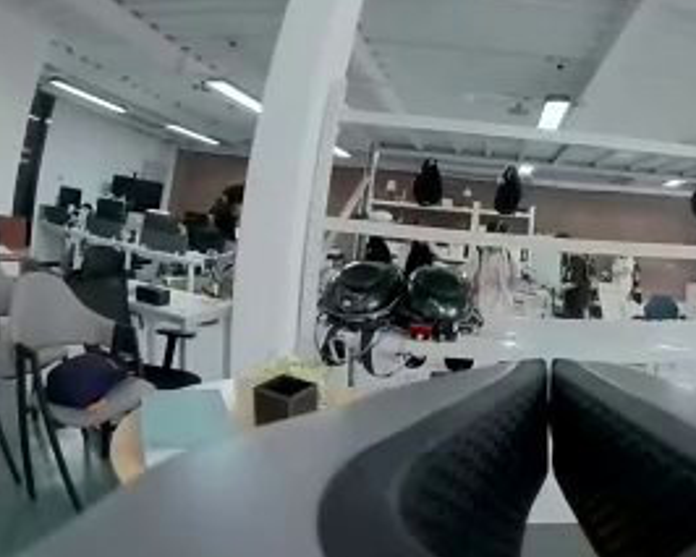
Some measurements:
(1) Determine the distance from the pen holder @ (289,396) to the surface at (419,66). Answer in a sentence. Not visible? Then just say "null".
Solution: distance from the pen holder @ (289,396) to the surface at (419,66) is roughly 3.16 m
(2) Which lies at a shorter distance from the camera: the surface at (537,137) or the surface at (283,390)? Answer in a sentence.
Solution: Comparing how far the surface at (537,137) and the surface at (283,390) are from the camera, the nearer is the surface at (283,390).
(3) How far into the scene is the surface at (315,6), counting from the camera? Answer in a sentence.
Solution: The surface at (315,6) has a depth from the camera of 1.44 m.
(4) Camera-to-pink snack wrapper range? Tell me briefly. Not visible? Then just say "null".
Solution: null
